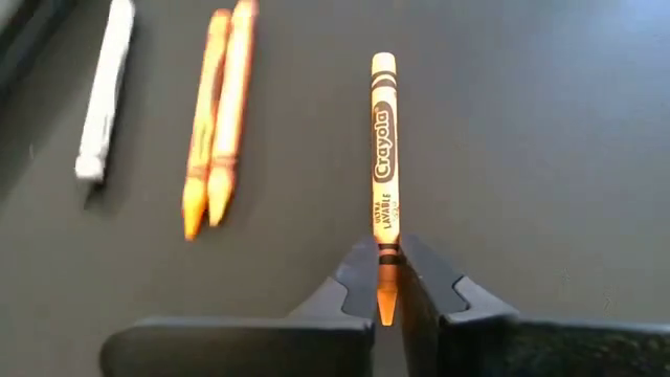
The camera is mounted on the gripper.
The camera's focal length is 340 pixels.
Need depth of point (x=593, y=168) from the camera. 0.124 m
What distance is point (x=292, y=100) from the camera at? 0.138 m
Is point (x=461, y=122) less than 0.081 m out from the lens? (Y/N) N
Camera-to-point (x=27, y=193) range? 0.130 m
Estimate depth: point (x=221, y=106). 0.130 m
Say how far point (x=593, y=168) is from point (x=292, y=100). 0.117 m
